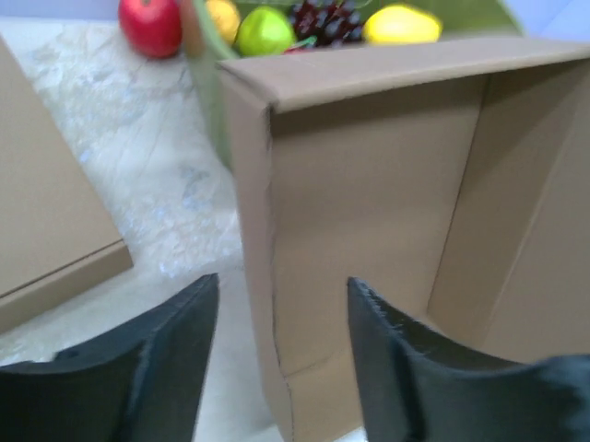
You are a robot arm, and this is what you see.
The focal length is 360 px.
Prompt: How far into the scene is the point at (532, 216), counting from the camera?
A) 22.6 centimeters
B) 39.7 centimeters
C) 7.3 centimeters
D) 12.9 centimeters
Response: A) 22.6 centimeters

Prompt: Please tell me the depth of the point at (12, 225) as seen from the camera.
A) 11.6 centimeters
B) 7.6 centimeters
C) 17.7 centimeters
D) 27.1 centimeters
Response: D) 27.1 centimeters

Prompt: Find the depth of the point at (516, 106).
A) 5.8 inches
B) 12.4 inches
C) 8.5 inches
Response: C) 8.5 inches

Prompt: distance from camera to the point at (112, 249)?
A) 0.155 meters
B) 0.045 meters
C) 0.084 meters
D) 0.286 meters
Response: D) 0.286 meters

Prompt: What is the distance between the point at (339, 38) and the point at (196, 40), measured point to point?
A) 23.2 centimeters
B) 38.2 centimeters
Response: A) 23.2 centimeters

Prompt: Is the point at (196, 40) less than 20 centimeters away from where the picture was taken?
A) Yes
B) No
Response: B) No

